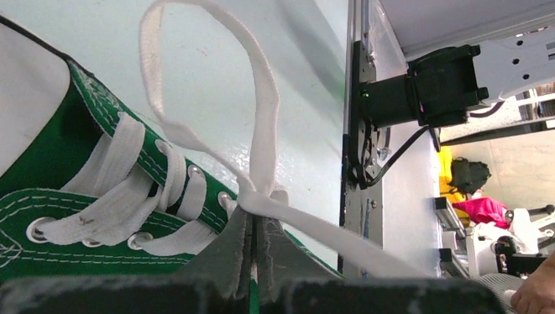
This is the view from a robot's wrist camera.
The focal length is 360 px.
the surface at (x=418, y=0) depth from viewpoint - 713 mm
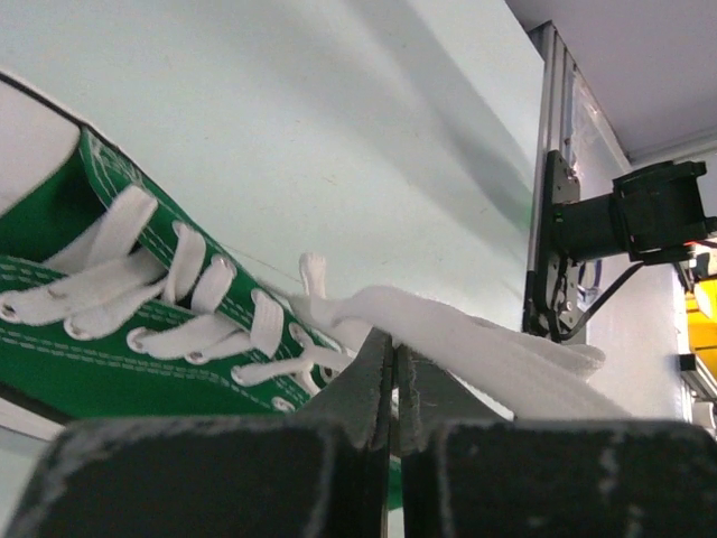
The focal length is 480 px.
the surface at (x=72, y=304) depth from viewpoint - 160 mm
